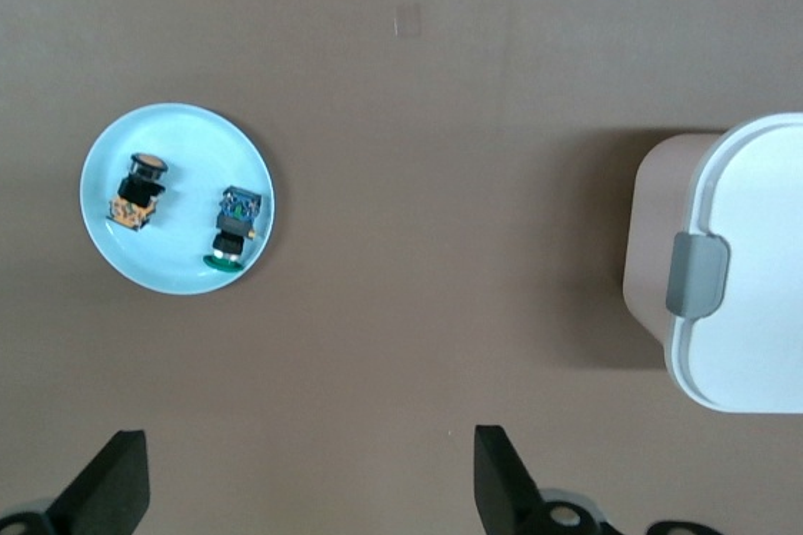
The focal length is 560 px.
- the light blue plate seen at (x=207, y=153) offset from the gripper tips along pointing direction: 381 millimeters.
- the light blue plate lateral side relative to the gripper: Left.
